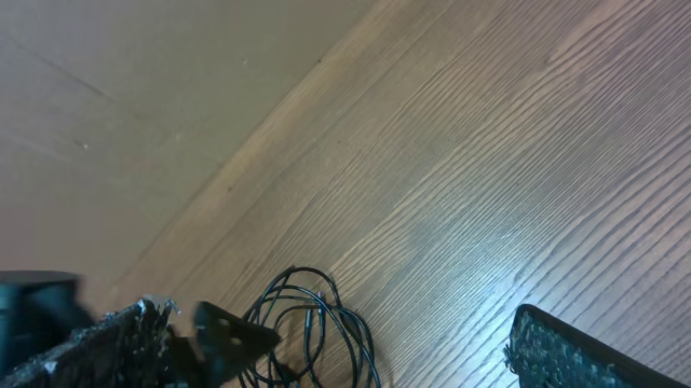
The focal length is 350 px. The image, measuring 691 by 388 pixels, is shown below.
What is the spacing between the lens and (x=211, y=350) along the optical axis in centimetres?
25.2

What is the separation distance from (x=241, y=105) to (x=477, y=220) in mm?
496

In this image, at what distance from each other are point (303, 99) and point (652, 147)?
0.52 meters

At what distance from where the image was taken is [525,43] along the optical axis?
461mm

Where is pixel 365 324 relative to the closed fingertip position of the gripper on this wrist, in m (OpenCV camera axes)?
(0.029, 0.130, 0.338)

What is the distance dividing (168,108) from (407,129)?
42.6 centimetres

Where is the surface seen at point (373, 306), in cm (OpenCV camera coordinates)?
(3.8, 14.3, 43.7)

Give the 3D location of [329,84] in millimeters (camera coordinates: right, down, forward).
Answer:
(-23, -201, 652)

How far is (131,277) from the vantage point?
77.4 centimetres

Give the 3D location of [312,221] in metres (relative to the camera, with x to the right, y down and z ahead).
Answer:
(-0.046, 0.046, 0.545)

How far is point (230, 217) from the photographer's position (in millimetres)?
663

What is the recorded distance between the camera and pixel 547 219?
36.8 centimetres

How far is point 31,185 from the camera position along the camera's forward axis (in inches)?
23.45

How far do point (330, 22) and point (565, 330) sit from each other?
0.70m

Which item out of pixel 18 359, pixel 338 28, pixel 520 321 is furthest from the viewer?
pixel 338 28

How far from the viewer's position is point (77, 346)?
67 millimetres

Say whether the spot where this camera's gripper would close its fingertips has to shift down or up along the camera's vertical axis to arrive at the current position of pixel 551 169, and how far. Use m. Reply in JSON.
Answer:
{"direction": "up", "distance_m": 0.060}

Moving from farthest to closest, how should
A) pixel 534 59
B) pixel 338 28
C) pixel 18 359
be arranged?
pixel 338 28 → pixel 534 59 → pixel 18 359

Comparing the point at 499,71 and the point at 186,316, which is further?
the point at 186,316

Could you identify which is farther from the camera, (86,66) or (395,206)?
(86,66)

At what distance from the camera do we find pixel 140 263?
2.538 feet

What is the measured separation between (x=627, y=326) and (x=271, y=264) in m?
0.44

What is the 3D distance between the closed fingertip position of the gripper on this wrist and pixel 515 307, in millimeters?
323

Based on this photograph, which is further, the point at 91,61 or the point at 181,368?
the point at 91,61

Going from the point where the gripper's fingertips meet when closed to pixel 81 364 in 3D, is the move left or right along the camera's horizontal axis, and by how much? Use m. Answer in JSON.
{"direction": "left", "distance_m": 0.047}

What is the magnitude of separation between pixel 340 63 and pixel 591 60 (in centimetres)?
39.9

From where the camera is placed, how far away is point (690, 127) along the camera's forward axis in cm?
33.1
